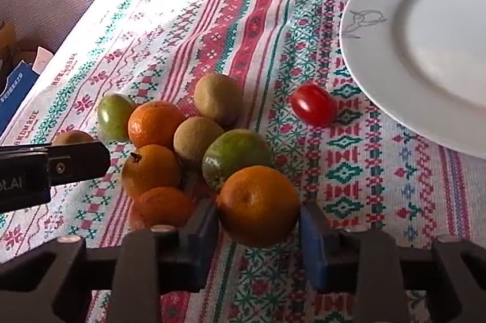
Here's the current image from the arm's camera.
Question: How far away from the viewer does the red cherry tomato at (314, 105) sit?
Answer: 213 millimeters

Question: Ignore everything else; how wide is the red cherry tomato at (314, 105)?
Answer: 25 millimeters

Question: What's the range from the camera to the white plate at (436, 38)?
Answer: 229 millimeters

